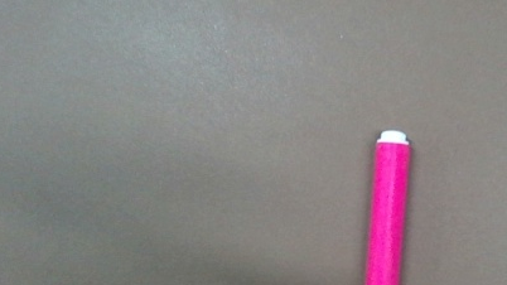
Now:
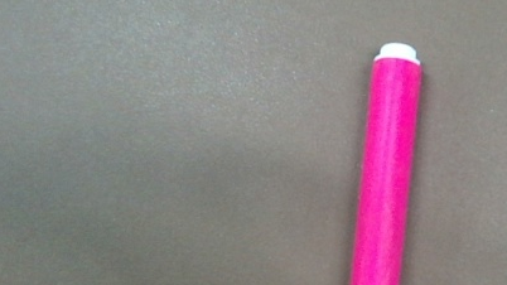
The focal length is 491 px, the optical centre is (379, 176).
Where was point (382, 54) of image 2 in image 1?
[382, 139]
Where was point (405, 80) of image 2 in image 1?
[399, 157]
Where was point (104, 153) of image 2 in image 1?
[190, 206]
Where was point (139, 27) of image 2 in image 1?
[210, 116]
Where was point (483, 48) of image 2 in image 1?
[452, 129]
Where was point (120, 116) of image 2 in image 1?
[200, 180]
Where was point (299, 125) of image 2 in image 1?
[326, 185]
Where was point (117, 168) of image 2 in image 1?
[200, 217]
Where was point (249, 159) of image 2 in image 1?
[292, 209]
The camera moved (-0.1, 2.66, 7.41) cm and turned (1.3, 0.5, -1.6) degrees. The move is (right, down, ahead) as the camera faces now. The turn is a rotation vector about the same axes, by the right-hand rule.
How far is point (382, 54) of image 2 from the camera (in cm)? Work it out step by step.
Same point in image 1: (382, 139)
Lens distortion: small
Without the rotation = (382, 139) rotated by (-1.3, -0.5, 1.6) degrees = (379, 150)
Parallax in y = 150 - 54 = 96 px
Pixels from centre = 150 - 176 = -26 px
Depth = (focal length * move down - pixels from centre * move ahead) / parallax = (491 * 2.66 - (-26) * 7.41) / 96 = (1306.06 - (-192.66)) / 96 = 1498.72 / 96 = 15.6 cm
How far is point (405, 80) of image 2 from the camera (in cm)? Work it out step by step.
Same point in image 1: (399, 157)
Lens distortion: small
Without the rotation = (399, 157) rotated by (-1.3, -0.5, 1.6) degrees = (395, 169)
Parallax in y = 169 - 80 = 89 px
Pixels from centre = 169 - 176 = -7 px
Depth = (focal length * move down - pixels from centre * move ahead) / parallax = (491 * 2.66 - (-7) * 7.41) / 89 = (1306.06 - (-51.87)) / 89 = 1357.93 / 89 = 15.3 cm
